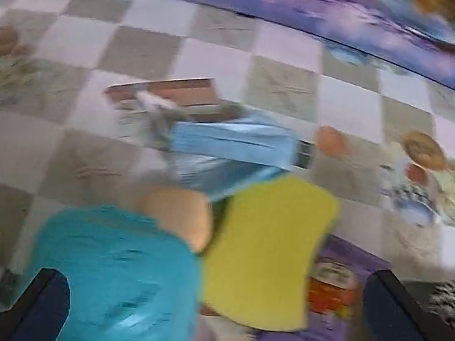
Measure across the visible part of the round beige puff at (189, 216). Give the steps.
Real size ≈ 4.9 cm
Opposite edges: (151, 188), (211, 232)
Size in the image = √((211 - 151)² + (232 - 188)²) = 74 px
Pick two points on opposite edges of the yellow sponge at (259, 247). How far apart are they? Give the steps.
Real size ≈ 6.1 cm
Opposite edges: (216, 235), (311, 262)
Size in the image = √((311 - 216)² + (262 - 235)²) = 99 px
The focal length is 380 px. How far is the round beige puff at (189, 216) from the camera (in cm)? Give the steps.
Depth = focal length · real size / size in the image = 380 · 4.9 / 74 = 25.2 cm
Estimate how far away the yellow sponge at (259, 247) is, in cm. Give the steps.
Depth = focal length · real size / size in the image = 380 · 6.1 / 99 = 23.4 cm
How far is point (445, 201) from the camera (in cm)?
30.0
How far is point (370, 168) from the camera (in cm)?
30.3
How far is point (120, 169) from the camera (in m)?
0.273
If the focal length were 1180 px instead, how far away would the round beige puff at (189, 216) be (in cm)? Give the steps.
Depth = focal length · real size / size in the image = 1180 · 4.9 / 74 = 78.1 cm
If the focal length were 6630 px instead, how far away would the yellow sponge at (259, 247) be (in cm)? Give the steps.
Depth = focal length · real size / size in the image = 6630 · 6.1 / 99 = 408.5 cm
